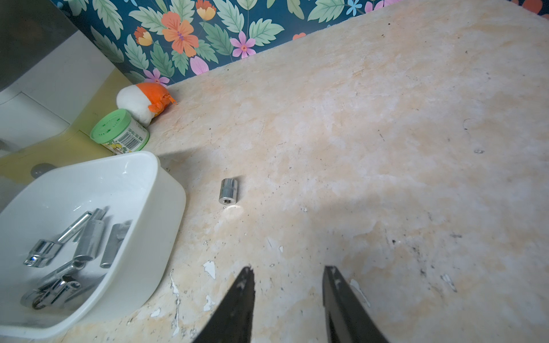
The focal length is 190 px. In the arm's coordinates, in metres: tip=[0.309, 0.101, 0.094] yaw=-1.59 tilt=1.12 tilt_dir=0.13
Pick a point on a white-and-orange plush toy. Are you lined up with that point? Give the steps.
White-and-orange plush toy: pixel (143, 99)
Spot straight below the gripper: (314, 295)
Offset right in the picture: about -0.284 m
Offset up in the picture: about 0.294 m
Picture right, in the arm's axes = (cos(yaw), sin(yaw)) = (cos(-1.59), sin(-1.59)) = (-0.019, -1.000)
Picture up, in the arm's axes = (-sin(yaw), cos(yaw)) = (1.000, -0.019)
Move = offset right * picture right + offset up * picture up = -0.284 * (-0.019, -1.000) + 0.294 * (1.000, -0.019) = (0.299, 0.278) m
New position = tip + move = (0.309, 0.101) + (0.299, 0.278) = (0.608, 0.379) m
Distance to move = sqrt(0.299^2 + 0.278^2) = 0.408 m
Lined up (within 0.02 m)? 0.408 >= 0.02, so no
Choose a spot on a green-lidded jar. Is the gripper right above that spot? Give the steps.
Green-lidded jar: pixel (117, 132)
Spot straight below the gripper: (314, 295)
Offset right in the picture: about -0.299 m
Offset up in the picture: about 0.216 m
Picture right, in the arm's axes = (cos(yaw), sin(yaw)) = (cos(-1.59), sin(-1.59)) = (-0.019, -1.000)
Picture up, in the arm's axes = (-sin(yaw), cos(yaw)) = (1.000, -0.019)
Move = offset right * picture right + offset up * picture up = -0.299 * (-0.019, -1.000) + 0.216 * (1.000, -0.019) = (0.222, 0.295) m
New position = tip + move = (0.309, 0.101) + (0.222, 0.295) = (0.531, 0.396) m
Distance to move = sqrt(0.222^2 + 0.295^2) = 0.369 m
Lined up (within 0.02 m)? 0.369 >= 0.02, so no
